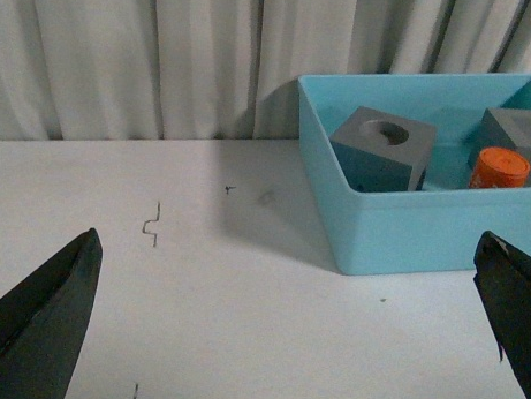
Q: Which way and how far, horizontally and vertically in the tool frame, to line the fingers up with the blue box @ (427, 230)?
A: right: 15.5 cm / down: 19.4 cm
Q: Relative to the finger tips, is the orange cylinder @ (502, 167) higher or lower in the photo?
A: higher
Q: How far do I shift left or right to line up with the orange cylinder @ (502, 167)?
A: right: 24.6 cm
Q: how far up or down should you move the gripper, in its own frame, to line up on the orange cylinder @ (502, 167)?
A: down: 17.3 cm
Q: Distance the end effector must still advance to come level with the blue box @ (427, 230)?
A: roughly 22.3 cm
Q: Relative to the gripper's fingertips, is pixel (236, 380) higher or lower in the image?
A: lower
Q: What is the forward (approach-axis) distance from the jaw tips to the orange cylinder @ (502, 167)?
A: roughly 28.8 cm
